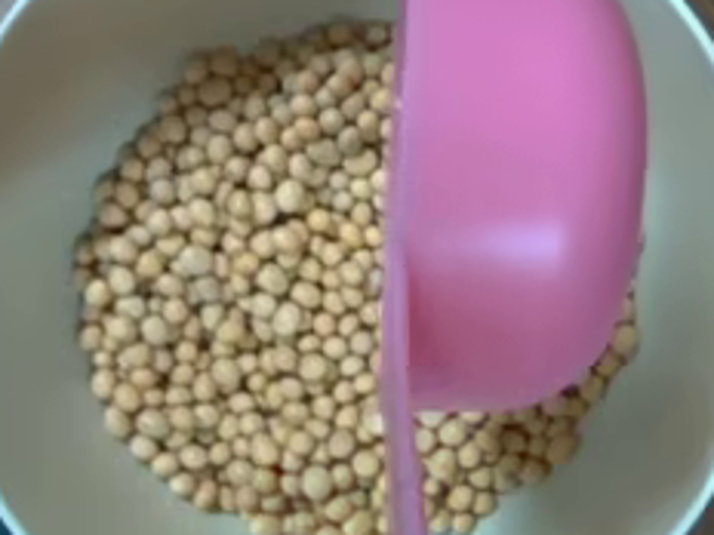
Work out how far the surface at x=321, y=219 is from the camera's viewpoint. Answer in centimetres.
24.2 cm
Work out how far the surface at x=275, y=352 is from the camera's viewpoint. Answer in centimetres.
24.4 cm
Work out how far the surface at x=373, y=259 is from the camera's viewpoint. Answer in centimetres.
24.3 cm
